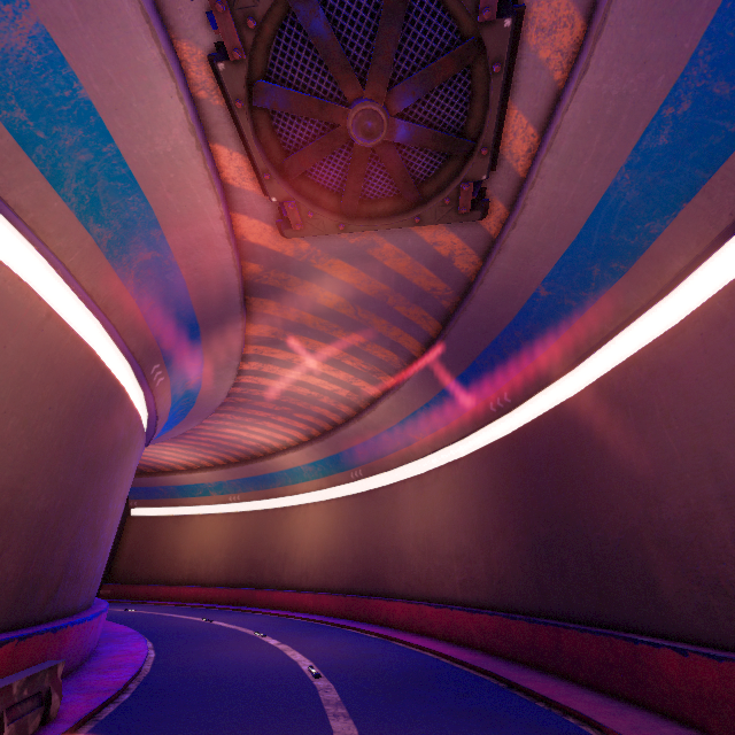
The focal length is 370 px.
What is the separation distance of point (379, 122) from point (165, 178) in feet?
16.8

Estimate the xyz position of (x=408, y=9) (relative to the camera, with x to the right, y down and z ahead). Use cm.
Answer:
(74, -652, 670)

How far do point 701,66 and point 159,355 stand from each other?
15.4 meters

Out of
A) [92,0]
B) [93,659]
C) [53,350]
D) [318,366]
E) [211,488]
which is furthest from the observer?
[211,488]

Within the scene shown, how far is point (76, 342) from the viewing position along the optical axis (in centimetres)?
912

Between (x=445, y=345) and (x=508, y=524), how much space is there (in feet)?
24.5

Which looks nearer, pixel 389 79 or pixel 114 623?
pixel 389 79

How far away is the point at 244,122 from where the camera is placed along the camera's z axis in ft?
25.6

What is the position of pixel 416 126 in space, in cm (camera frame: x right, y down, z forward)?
(107, -526, 804)

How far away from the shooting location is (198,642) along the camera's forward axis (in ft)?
50.6

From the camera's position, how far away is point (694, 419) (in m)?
7.96

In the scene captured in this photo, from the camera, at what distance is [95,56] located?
6.58 m

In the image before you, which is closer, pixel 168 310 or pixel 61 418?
pixel 61 418

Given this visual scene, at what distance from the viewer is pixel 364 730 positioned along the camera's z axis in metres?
6.98

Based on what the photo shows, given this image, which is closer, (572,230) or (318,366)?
(572,230)

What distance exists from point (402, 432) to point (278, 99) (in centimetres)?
1770

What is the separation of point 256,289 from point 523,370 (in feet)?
33.9

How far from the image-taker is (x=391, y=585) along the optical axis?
2122 cm

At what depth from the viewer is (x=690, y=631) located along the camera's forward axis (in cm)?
772

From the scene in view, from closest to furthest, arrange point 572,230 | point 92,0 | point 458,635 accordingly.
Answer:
point 92,0 < point 572,230 < point 458,635

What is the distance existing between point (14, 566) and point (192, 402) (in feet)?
38.5

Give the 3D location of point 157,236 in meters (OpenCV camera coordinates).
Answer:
(-5.54, -3.48, 9.72)

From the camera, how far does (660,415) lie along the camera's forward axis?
8.77 m
